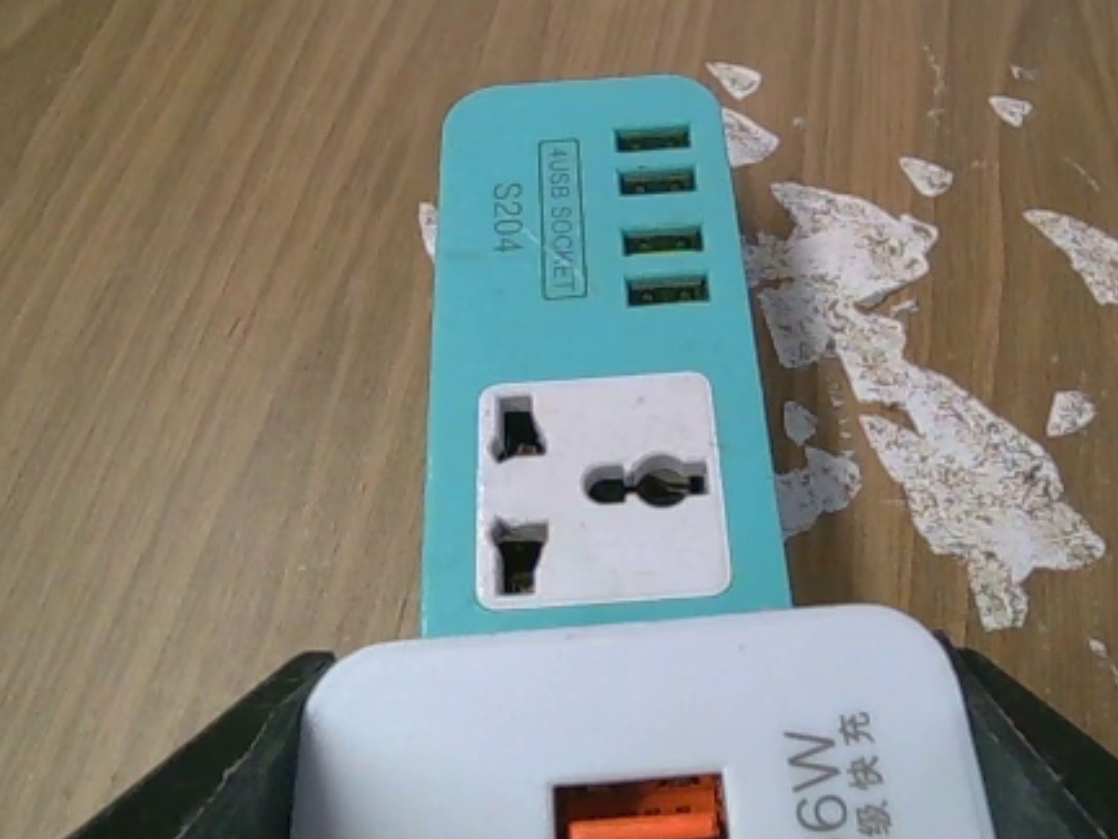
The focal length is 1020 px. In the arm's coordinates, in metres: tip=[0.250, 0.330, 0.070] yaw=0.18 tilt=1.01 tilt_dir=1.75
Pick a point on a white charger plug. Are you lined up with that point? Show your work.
White charger plug: pixel (643, 775)
Going straight down, the gripper lands at: (638, 712)
Error right in the image ≈ 0.000 m
Error up in the image ≈ -0.009 m
Image right, in the arm's axes = (cos(yaw), sin(yaw)) = (cos(0.18), sin(0.18)) = (0.984, 0.179)
Image up, in the arm's axes = (-sin(yaw), cos(yaw)) = (-0.179, 0.984)
Move = error right × image right + error up × image up = 0.000 × (0.984, 0.179) + (-0.009) × (-0.179, 0.984) = (0.002, -0.009) m
New position = tip + move = (0.250, 0.330) + (0.002, -0.009) = (0.252, 0.321) m
Distance to move = √(0.002² + (-0.009)²) = 0.009 m
Lined up (within 0.02 m)? 0.009 < 0.02, so yes
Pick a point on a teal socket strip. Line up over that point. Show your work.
Teal socket strip: pixel (588, 335)
Going straight down, the gripper lands at: (638, 712)
Error right in the image ≈ -0.007 m
Error up in the image ≈ 0.061 m
Image right, in the arm's axes = (cos(yaw), sin(yaw)) = (cos(0.18), sin(0.18)) = (0.984, 0.179)
Image up, in the arm's axes = (-sin(yaw), cos(yaw)) = (-0.179, 0.984)
Move = error right × image right + error up × image up = -0.007 × (0.984, 0.179) + 0.061 × (-0.179, 0.984) = (-0.018, 0.059) m
New position = tip + move = (0.250, 0.330) + (-0.018, 0.059) = (0.232, 0.389) m
Distance to move = √((-0.018)² + 0.059²) = 0.062 m
Lined up to begin with (within 0.02 m)? 0.062 ≥ 0.02, so no
